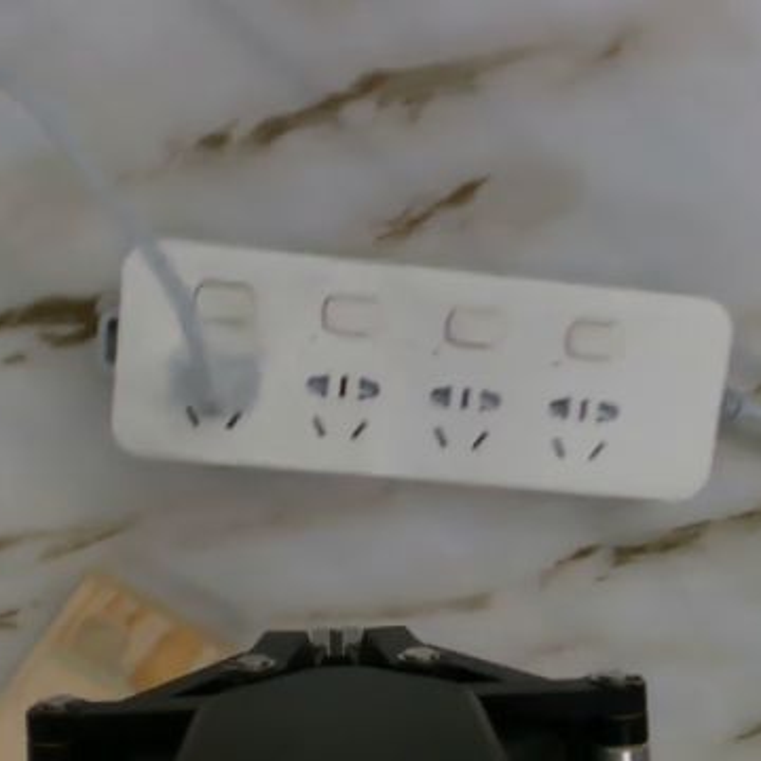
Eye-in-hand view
[request] Determine whether the socket is wider than 40 millimetres.
[reply] yep
[request] The socket — depth? Roughly is fine. Say it as you would aloud.
[reply] three hundred twenty-four millimetres
[request] Say the depth of the white plug. Roughly is fine. Say it as you would aloud.
[reply] three hundred nineteen millimetres
